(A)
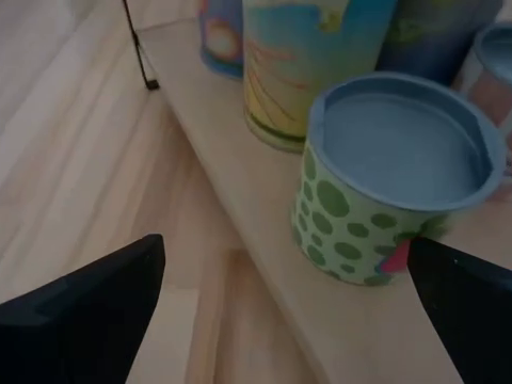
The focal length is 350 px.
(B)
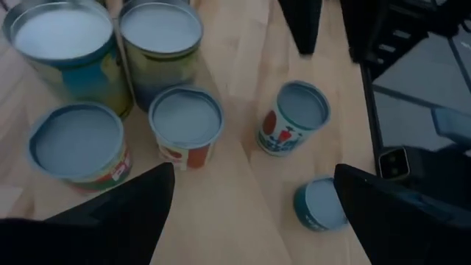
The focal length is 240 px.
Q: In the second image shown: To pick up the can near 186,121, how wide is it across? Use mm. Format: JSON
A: {"estimate_mm": 62}
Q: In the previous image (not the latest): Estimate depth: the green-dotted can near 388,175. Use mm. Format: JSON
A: {"estimate_mm": 110}
